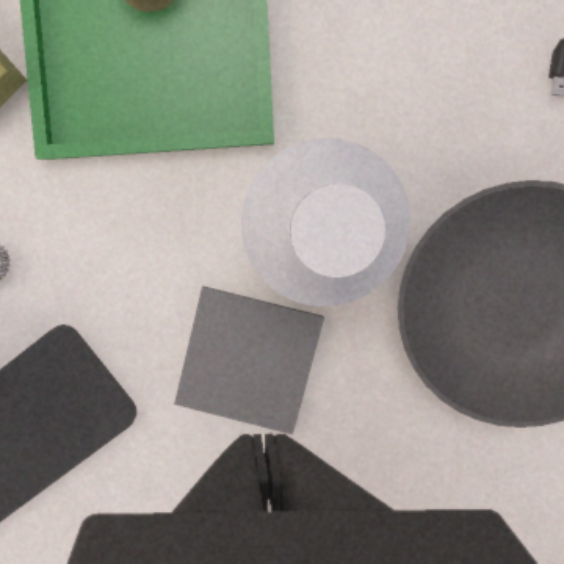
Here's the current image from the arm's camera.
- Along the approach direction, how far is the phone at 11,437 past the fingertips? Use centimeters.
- 21.4 centimeters.
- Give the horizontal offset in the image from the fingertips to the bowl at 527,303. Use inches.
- Right 6.2 inches.
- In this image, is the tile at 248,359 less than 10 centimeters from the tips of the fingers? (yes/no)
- No.
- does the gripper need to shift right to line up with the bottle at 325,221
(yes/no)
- Yes.
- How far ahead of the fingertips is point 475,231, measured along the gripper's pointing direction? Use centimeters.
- 20.2 centimeters.
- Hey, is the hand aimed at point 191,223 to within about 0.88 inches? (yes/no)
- No.
